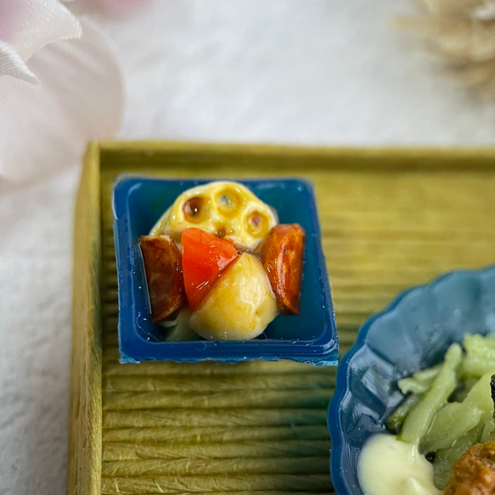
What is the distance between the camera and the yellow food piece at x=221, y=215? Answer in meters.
It's about 0.055 m away.

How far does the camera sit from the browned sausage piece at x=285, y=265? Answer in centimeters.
Roughly 5.4 cm from the viewpoint.

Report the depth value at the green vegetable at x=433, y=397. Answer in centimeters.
Approximately 5.3 cm.

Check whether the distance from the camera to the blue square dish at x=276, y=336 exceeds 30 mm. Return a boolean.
true

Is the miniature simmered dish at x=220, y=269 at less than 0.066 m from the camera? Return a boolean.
true

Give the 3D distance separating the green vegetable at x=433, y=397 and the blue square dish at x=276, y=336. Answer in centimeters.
~0.9 cm

